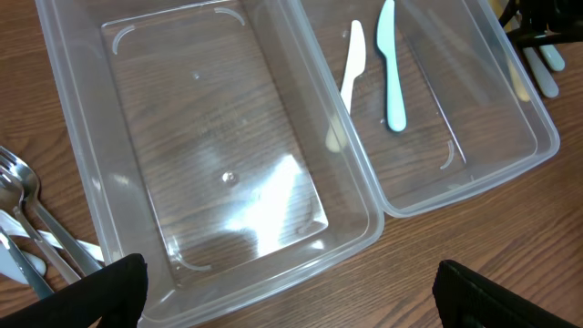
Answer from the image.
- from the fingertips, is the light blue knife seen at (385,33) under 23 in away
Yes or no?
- yes
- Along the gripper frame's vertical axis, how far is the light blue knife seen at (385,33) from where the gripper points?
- up: 2.3 in
